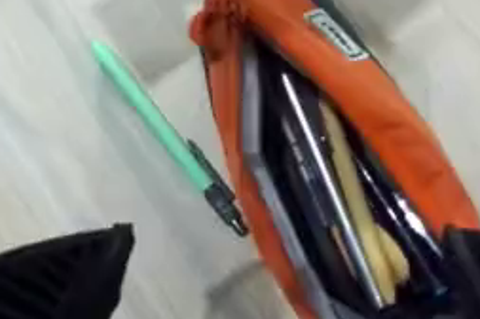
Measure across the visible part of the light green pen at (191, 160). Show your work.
Real span ≈ 14.7 cm
Edges: (96, 41), (247, 231)
Span in pixels = √((247 − 96)² + (231 − 41)²) = 243 px
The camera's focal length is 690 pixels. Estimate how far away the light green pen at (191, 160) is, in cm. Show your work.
Distance = focal length × real span ÷ span in pixels = 690 × 14.7 ÷ 243 = 41.7 cm
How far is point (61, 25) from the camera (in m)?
0.425
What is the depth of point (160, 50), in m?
0.417
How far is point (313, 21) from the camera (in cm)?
34.6
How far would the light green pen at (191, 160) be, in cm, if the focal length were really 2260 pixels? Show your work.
Distance = focal length × real span ÷ span in pixels = 2260 × 14.7 ÷ 243 = 136.7 cm
